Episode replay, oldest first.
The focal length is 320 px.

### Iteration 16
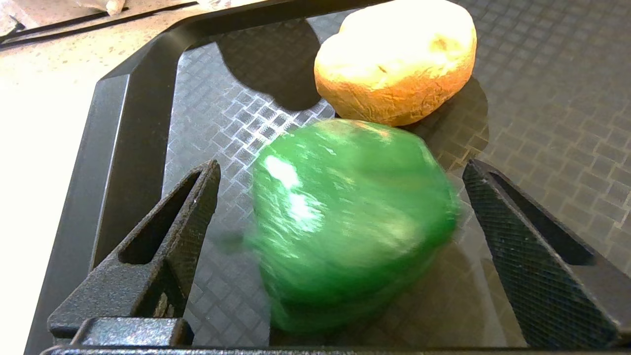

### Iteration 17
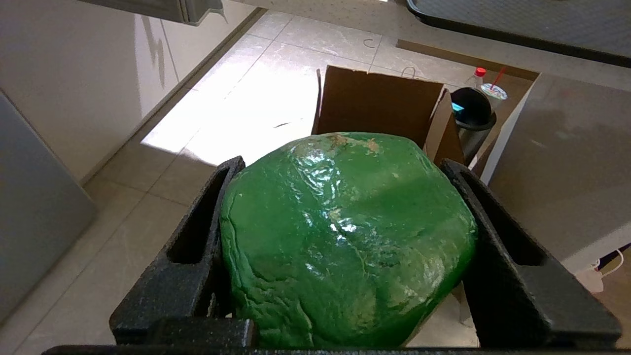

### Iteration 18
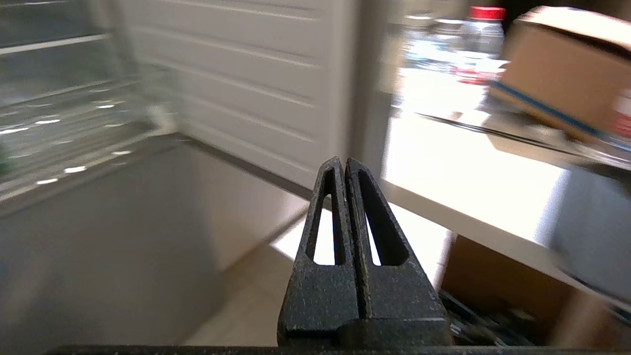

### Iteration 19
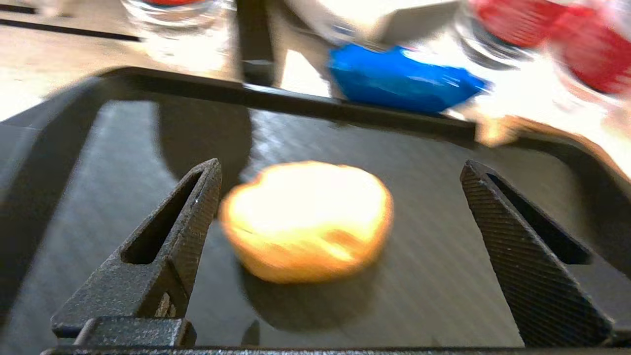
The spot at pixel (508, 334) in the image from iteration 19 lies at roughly 197 mm from the camera.
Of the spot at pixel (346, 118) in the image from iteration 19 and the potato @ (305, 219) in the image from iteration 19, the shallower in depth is the potato @ (305, 219) in the image from iteration 19.
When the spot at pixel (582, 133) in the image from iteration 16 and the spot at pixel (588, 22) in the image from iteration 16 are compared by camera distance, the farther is the spot at pixel (588, 22) in the image from iteration 16.
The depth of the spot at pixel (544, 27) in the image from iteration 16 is 208 mm.
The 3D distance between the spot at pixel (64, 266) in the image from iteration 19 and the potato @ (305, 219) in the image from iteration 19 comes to 143 mm.
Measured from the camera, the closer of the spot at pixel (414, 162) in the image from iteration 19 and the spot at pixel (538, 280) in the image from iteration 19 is the spot at pixel (538, 280) in the image from iteration 19.
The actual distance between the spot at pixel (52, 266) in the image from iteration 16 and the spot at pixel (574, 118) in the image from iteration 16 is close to 283 mm.
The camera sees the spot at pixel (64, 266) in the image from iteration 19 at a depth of 179 mm.
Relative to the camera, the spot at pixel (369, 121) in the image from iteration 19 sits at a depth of 244 mm.
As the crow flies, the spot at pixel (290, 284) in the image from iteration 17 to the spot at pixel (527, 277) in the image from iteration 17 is 53 mm.
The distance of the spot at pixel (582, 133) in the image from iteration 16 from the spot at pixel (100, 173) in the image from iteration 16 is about 264 mm.
